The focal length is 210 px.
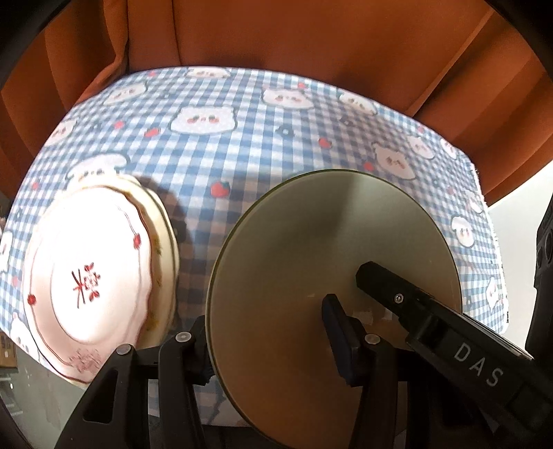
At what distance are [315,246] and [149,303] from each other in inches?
4.61

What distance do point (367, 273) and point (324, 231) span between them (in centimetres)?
3.7

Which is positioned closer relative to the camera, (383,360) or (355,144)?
(383,360)

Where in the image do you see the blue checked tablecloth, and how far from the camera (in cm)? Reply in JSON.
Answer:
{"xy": [242, 138], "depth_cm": 26.3}

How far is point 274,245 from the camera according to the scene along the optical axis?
0.100 m

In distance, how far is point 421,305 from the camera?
7.6 centimetres

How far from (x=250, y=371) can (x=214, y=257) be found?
137mm

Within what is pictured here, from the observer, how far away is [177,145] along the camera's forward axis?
23.7 centimetres

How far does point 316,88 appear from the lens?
368mm

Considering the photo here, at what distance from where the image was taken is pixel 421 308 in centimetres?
7.5

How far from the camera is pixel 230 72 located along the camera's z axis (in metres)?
0.333

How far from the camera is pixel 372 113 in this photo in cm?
38.8

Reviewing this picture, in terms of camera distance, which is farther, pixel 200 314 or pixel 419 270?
pixel 200 314

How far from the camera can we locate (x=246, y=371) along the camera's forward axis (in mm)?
75

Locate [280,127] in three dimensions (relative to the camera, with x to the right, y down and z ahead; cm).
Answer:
(0.3, -17.1, 28.9)

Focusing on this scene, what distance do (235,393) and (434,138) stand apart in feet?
2.211

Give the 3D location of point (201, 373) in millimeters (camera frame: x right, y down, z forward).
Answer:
(-28, 48, 63)

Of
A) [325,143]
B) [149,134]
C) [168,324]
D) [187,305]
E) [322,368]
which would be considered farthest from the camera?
[325,143]
